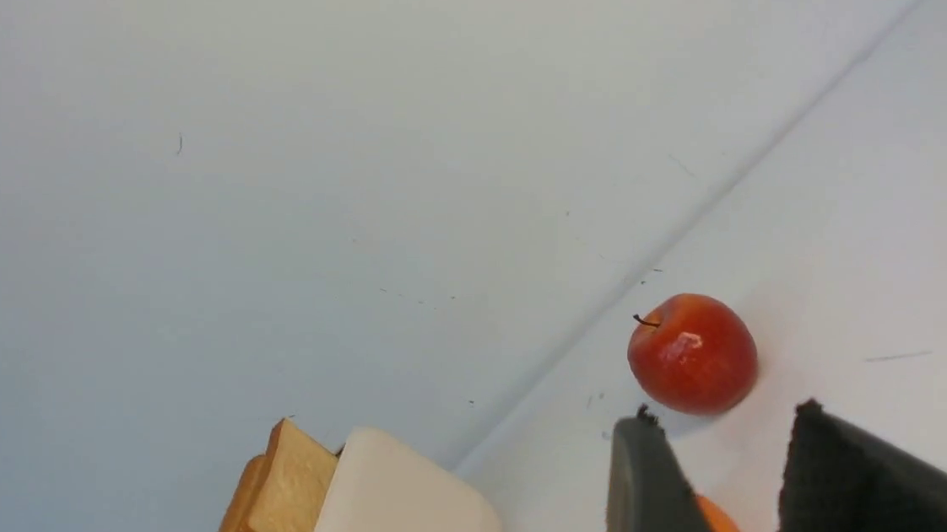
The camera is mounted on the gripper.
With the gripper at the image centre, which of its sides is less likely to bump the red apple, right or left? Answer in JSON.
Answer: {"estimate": "left"}
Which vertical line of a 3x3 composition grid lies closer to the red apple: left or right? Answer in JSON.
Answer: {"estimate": "right"}
